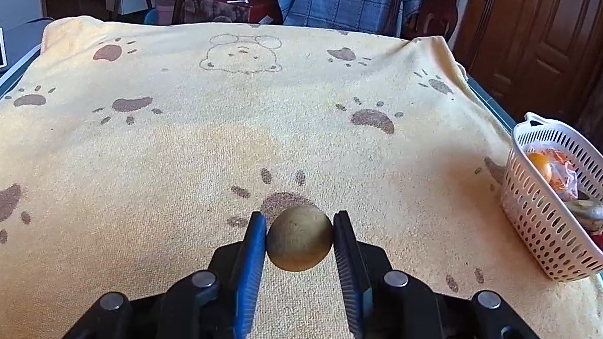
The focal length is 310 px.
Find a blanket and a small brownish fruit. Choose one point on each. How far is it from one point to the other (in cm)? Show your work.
Blanket: pixel (133, 151), depth: about 21.9 cm
Small brownish fruit: pixel (300, 235), depth: about 11.5 cm
Gap in the image plane: about 13.4 cm
Depth gap = 21.9 - 11.5 = 10.4 cm
Total distance = sqrt(gap in the image plane^2 + depth gap^2) = sqrt(13.4^2 + 10.4^2) = 17.0 cm
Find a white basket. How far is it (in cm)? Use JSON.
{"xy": [546, 226], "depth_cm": 17.2}
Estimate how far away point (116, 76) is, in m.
0.306
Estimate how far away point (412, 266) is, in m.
0.188
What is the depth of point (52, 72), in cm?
30.2
